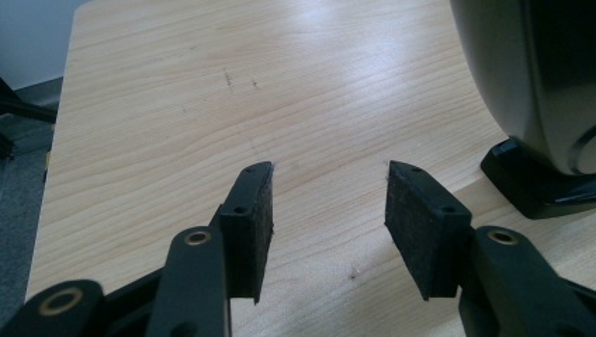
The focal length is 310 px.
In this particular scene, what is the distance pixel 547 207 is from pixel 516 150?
3.6cm

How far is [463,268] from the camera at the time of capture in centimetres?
7.6

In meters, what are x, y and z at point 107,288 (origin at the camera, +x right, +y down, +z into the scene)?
(-0.105, 0.066, 0.167)

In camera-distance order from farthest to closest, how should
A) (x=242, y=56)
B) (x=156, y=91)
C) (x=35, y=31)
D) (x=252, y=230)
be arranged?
(x=35, y=31)
(x=242, y=56)
(x=156, y=91)
(x=252, y=230)

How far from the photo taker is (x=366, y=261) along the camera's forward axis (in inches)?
6.39

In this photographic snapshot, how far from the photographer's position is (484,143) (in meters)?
0.204

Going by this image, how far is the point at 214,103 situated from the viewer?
25.8 centimetres

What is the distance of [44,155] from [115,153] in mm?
1206

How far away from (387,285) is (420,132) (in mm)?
113

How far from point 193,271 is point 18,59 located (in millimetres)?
1612

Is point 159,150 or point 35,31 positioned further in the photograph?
point 35,31

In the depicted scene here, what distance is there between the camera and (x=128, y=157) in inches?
8.95

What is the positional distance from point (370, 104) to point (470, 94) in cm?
7.7

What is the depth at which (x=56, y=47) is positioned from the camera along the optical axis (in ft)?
3.925

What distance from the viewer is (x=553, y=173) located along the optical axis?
0.165 meters

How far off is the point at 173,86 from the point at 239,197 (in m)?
0.235

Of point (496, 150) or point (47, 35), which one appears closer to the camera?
point (496, 150)

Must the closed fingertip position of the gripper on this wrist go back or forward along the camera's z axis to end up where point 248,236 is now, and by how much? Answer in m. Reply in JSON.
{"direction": "back", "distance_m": 0.039}

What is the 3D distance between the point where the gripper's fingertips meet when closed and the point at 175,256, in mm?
63

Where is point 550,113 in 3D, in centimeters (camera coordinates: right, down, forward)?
(7.8, -1.7, 9.4)

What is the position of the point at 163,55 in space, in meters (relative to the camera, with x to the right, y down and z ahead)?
(-0.139, -0.116, 0.313)

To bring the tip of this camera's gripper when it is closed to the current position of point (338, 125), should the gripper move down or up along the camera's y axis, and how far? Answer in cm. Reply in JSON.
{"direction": "up", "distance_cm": 3.9}

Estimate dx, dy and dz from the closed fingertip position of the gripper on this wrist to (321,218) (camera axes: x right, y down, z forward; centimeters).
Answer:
(0.4, 2.2, 6.8)

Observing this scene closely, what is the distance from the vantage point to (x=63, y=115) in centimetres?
26.6

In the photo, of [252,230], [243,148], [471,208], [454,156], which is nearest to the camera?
[252,230]

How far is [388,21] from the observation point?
1.033ft

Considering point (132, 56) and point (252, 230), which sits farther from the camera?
point (132, 56)
